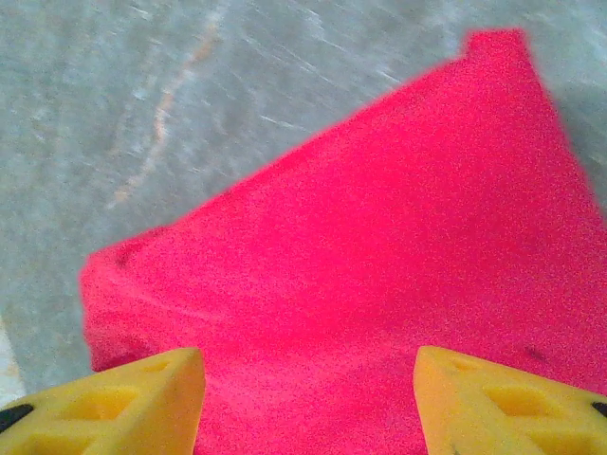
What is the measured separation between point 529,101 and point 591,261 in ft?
0.181

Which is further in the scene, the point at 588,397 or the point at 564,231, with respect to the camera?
the point at 564,231

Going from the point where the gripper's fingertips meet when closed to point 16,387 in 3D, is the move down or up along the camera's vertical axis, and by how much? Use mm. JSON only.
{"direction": "down", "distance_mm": 202}

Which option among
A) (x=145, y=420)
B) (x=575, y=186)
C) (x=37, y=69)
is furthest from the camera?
(x=37, y=69)

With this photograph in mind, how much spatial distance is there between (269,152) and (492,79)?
11.1cm

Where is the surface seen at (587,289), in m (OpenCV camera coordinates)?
(0.092, 0.021, 0.120)

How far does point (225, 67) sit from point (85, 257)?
23.5 centimetres

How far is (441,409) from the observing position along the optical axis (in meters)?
0.076

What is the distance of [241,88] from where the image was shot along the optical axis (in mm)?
197

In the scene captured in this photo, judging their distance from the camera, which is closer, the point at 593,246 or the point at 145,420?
the point at 145,420

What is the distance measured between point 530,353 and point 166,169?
22.3 centimetres

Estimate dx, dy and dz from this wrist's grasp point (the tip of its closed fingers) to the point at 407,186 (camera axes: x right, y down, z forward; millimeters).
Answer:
(34, -48, 33)

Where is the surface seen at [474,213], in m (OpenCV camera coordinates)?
(0.054, -0.003, 0.120)

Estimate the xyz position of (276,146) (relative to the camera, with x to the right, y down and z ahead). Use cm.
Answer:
(-1.6, -4.0, 19.2)

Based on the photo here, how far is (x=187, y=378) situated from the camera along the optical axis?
0.269 ft

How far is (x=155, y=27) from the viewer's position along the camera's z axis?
0.224 metres

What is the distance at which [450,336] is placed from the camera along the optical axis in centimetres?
13.3

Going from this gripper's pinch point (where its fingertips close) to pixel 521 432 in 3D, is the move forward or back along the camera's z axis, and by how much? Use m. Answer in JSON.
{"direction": "back", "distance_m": 0.037}

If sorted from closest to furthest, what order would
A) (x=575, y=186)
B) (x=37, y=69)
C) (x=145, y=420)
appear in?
(x=145, y=420), (x=575, y=186), (x=37, y=69)

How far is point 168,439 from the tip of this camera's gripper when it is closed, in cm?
3.6

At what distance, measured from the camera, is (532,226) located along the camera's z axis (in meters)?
0.124

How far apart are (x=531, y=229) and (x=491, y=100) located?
0.045 meters

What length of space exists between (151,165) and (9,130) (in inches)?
9.09

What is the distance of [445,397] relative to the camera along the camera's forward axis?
74mm

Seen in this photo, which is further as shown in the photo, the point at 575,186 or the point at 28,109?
the point at 28,109

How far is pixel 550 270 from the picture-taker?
12.5 centimetres

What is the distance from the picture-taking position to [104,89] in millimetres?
265
